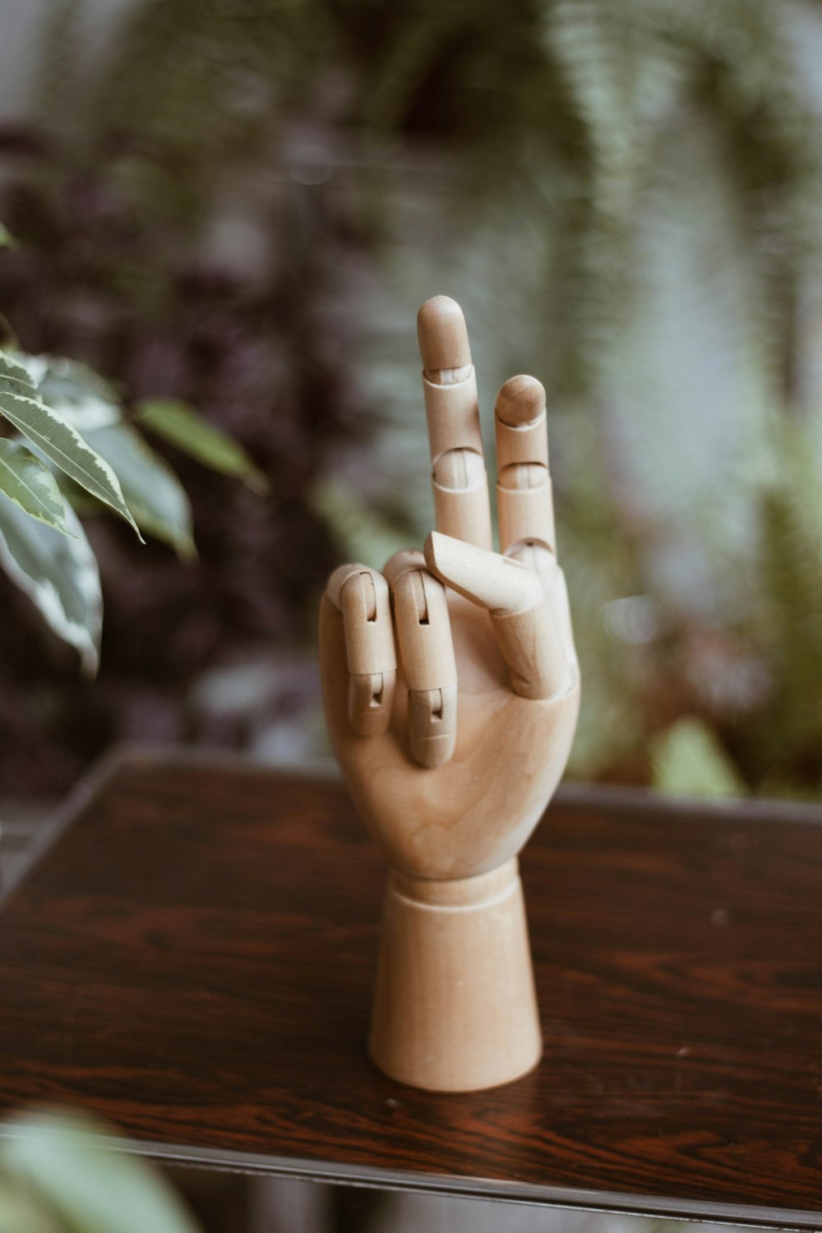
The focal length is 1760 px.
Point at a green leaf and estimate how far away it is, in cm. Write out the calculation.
Pixel: (148, 486)
Edges: (108, 427), (194, 556)
Apparent size = sqrt((194 - 108)**2 + (556 - 427)**2) = 155 px
Real size ~ 6.6 cm
Distance = focal length * real size / apparent size = 1760 * 6.6 / 155 = 74.9 cm
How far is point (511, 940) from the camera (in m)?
0.64
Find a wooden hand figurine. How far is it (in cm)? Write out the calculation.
Pixel: (454, 727)
Edges: (442, 1085), (461, 315)
Apparent size = sqrt((461 - 442)**2 + (1085 - 315)**2) = 770 px
Real size ~ 26.9 cm
Distance = focal length * real size / apparent size = 1760 * 26.9 / 770 = 61.5 cm
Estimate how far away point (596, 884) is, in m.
0.79
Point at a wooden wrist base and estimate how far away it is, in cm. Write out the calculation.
Pixel: (456, 984)
Edges: (454, 1090), (461, 878)
Apparent size = sqrt((461 - 454)**2 + (1090 - 878)**2) = 212 px
Real size ~ 7.7 cm
Distance = focal length * real size / apparent size = 1760 * 7.7 / 212 = 63.9 cm
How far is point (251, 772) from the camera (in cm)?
89.2
